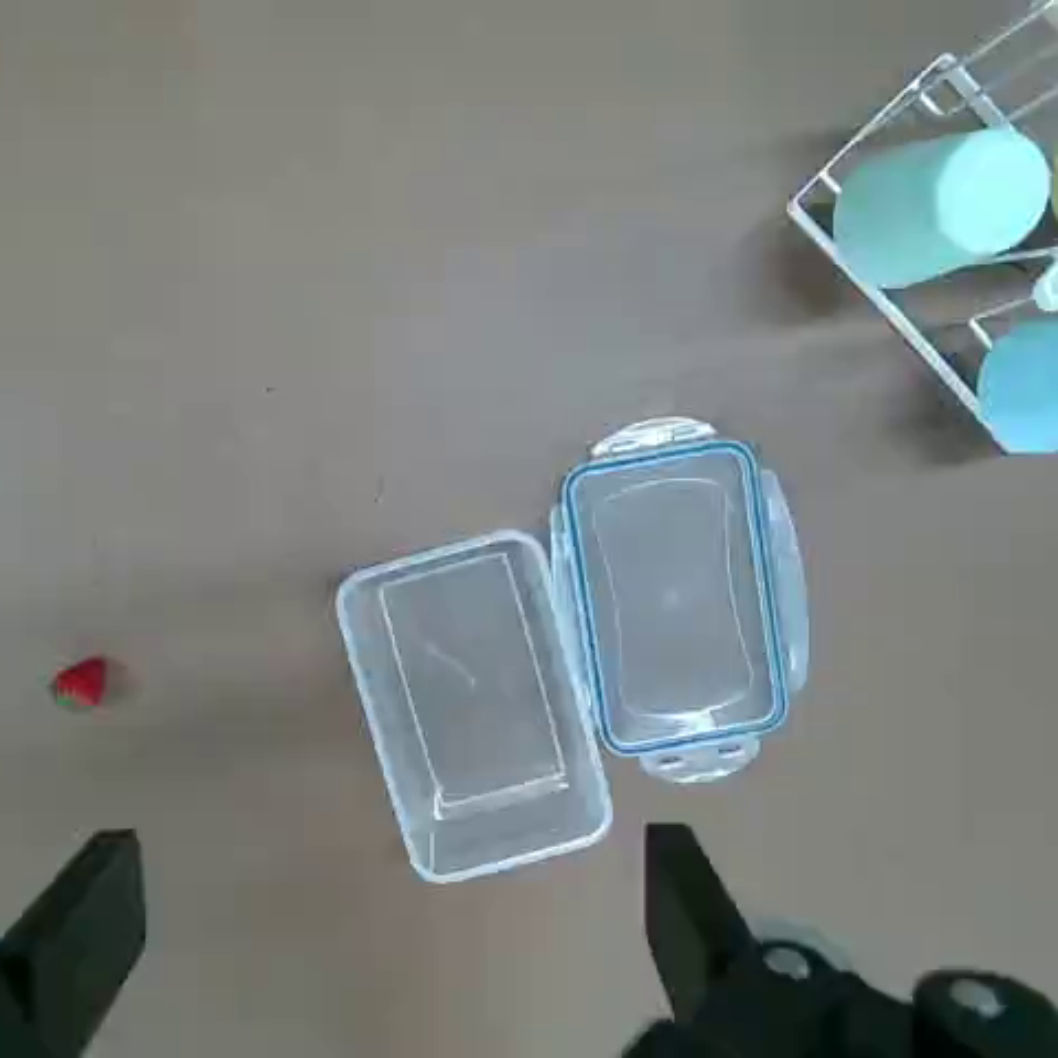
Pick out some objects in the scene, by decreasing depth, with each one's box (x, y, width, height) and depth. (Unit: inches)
- clear plastic container: [337, 531, 274, 351]; 23.0 in
- clear plastic lid: [562, 439, 225, 317]; 22.4 in
- red strawberry: [51, 657, 59, 53]; 22.2 in
- blue cup: [833, 128, 218, 161]; 16.7 in

